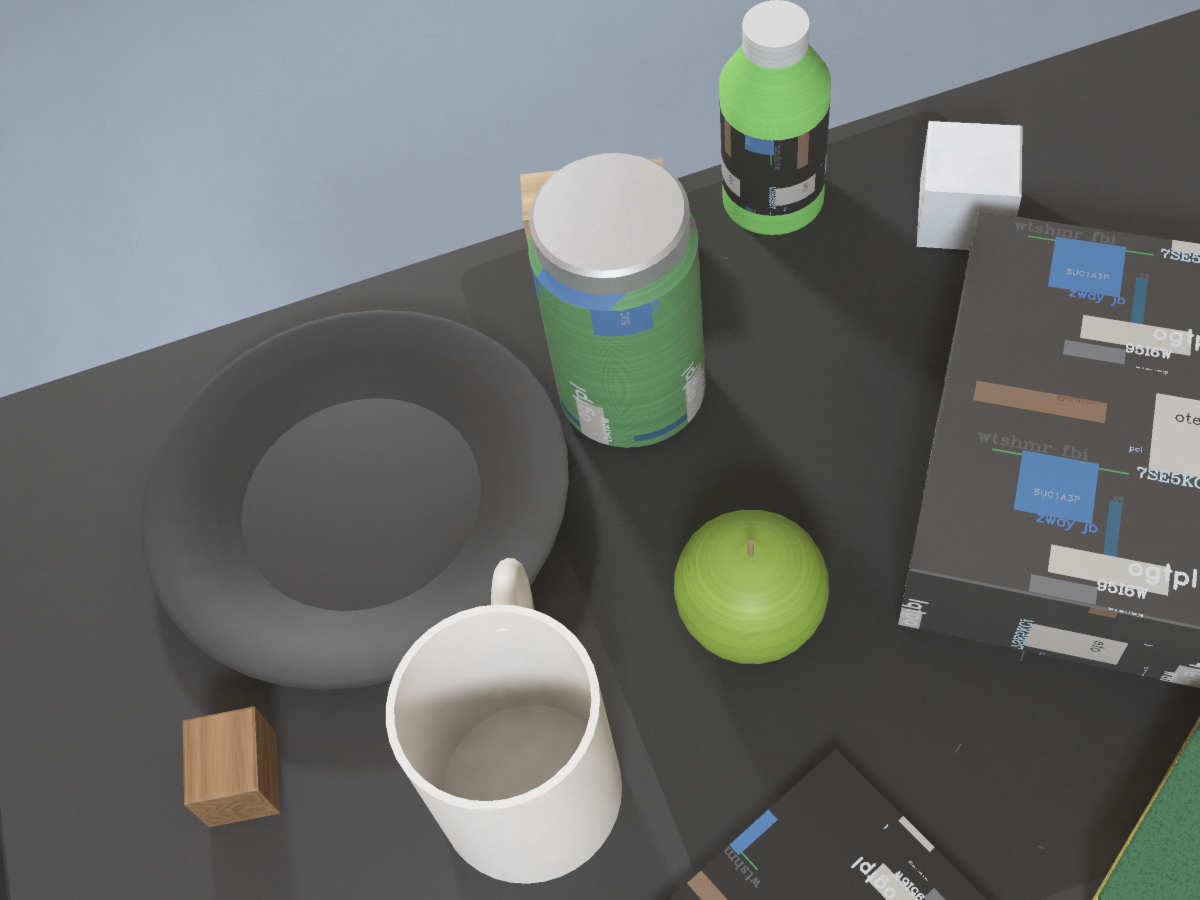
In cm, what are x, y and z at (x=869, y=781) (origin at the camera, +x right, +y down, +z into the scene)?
(11.0, 13.5, 58.9)

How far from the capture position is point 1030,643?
603 millimetres

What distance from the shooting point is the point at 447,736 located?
593mm

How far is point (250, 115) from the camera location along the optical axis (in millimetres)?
2015

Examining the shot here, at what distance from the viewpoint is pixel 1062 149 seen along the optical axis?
750 millimetres

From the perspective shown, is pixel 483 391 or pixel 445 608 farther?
pixel 483 391

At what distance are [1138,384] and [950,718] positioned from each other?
6.37 inches

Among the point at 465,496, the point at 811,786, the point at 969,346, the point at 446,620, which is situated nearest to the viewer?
the point at 446,620

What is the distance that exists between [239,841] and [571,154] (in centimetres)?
143.8

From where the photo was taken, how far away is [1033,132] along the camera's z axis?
0.758m

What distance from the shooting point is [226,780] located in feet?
1.904

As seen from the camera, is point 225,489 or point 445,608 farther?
point 225,489

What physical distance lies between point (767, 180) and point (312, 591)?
29.2 cm

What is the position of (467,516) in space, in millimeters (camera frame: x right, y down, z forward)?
(-61, 31, 666)

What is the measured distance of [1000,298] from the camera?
0.639 metres

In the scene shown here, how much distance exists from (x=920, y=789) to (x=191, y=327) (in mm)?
1435

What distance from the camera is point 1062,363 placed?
0.619 meters
